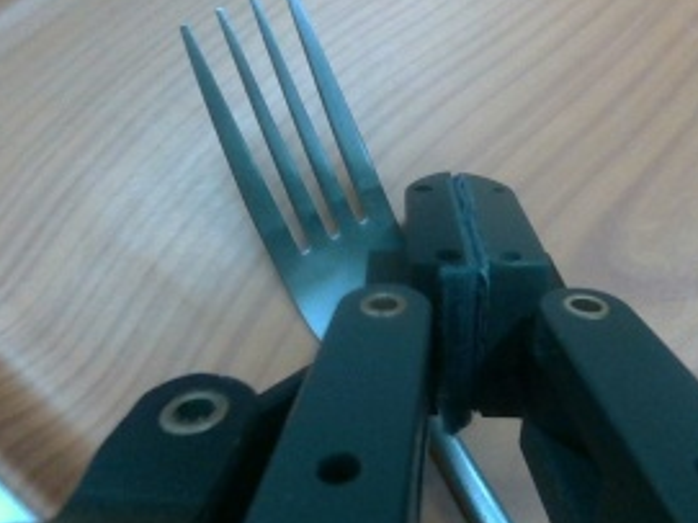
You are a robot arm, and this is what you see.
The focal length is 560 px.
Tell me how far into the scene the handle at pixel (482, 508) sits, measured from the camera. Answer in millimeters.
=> 93
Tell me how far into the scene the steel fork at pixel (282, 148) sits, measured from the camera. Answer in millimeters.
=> 102
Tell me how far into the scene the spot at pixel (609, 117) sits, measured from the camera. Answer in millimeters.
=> 111
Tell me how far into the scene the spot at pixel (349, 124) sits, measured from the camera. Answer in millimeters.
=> 104
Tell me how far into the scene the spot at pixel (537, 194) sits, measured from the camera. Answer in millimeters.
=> 108
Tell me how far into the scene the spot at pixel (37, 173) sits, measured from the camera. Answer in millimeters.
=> 97
